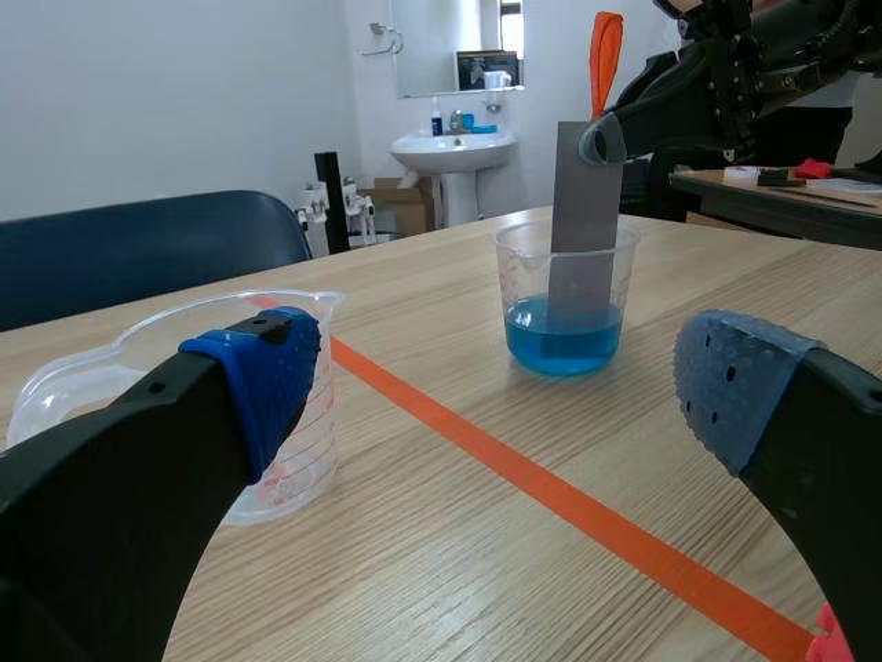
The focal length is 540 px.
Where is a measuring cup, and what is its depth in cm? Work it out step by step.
Pixel: (568, 337)
Edges: (502, 298), (626, 298)
Span in the image = 626 - 502 = 124 px
Physical span ~ 7.7 cm
Distance from the camera = focal length * physical span / span in the image = 540 * 7.7 / 124 = 33.5 cm
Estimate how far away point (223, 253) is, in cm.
73.3
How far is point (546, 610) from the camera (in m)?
0.192
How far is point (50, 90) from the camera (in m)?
1.790
